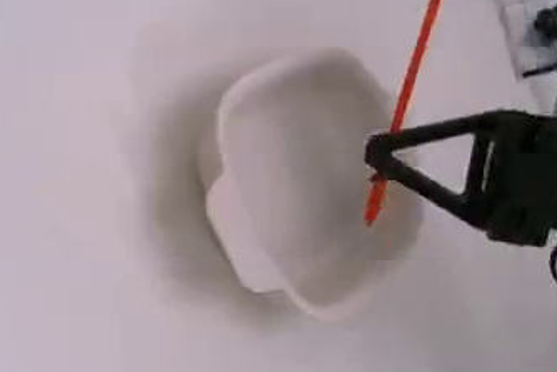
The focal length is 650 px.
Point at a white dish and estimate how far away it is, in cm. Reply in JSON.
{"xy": [281, 155], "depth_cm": 42.7}
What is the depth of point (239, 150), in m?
0.398
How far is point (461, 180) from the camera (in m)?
0.635
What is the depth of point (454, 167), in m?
0.629
